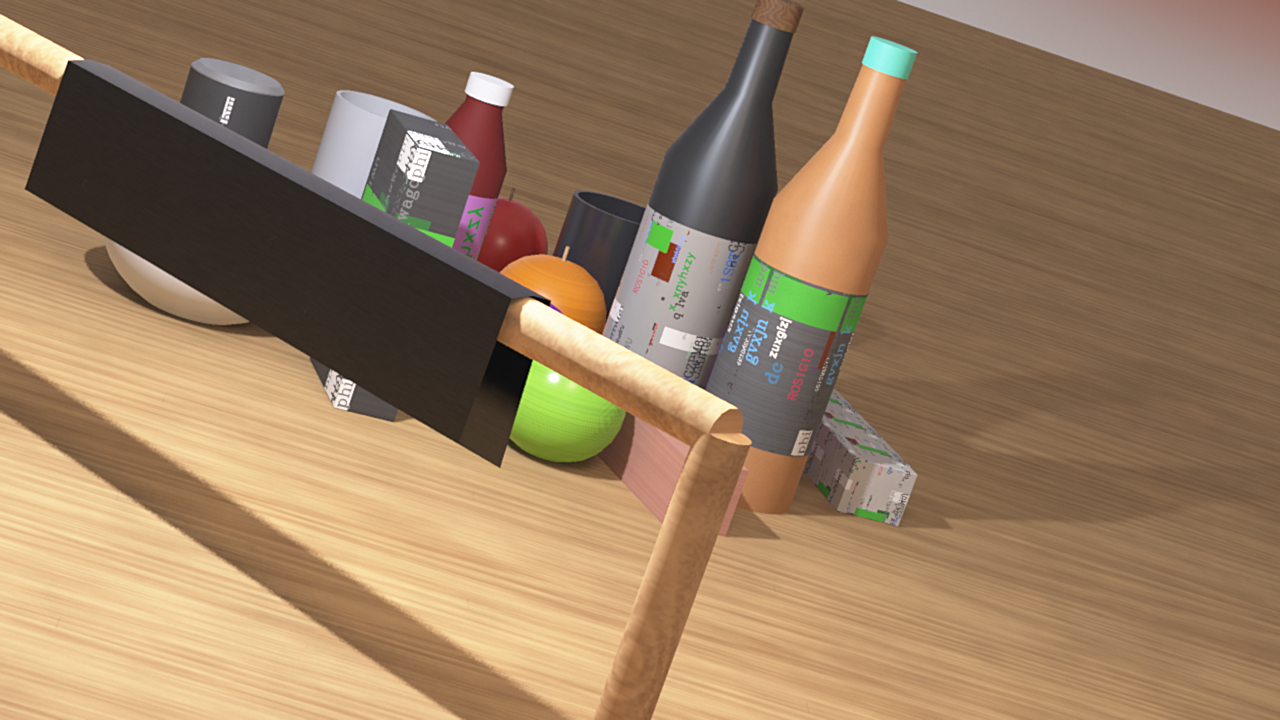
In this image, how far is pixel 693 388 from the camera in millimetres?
1150

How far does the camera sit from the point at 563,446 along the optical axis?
5.387 feet

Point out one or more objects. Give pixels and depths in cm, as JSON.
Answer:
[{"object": "box", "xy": [858, 466], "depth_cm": 177.6}]

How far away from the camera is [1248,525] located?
7.099 ft

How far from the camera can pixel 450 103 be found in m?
2.82

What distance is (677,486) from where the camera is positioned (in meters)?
1.15

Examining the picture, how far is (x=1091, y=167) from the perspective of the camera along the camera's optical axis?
4291mm

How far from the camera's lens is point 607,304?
1.92 m

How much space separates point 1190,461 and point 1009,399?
16.4 centimetres

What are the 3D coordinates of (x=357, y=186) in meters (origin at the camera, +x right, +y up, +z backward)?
(-0.202, 0.124, -1.950)

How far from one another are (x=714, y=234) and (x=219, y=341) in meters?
0.32

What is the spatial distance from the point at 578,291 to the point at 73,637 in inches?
28.53

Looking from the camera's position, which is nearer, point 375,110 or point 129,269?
point 129,269

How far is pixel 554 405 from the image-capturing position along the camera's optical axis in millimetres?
1630

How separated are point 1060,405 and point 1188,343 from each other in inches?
23.98

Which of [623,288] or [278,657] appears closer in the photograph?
[278,657]

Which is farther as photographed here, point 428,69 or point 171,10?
point 428,69

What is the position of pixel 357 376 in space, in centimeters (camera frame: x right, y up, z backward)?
(-12.9, -0.8, -124.6)
